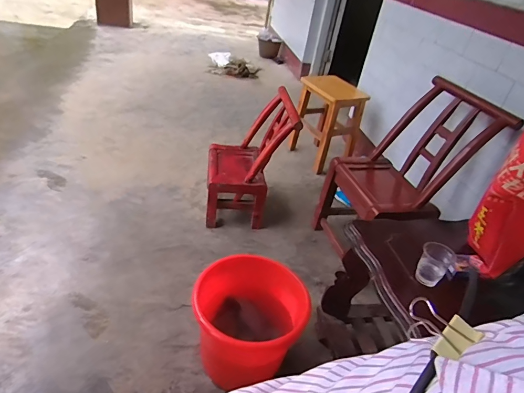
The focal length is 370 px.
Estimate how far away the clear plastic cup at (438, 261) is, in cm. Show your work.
Opposite edges: (432, 241), (432, 287)
Actual span ≈ 9.9 cm
Span in the image = 287 - 241 = 46 px
Distance from the camera = focal length × actual span / span in the image = 370 × 9.9 / 46 = 79.6 cm
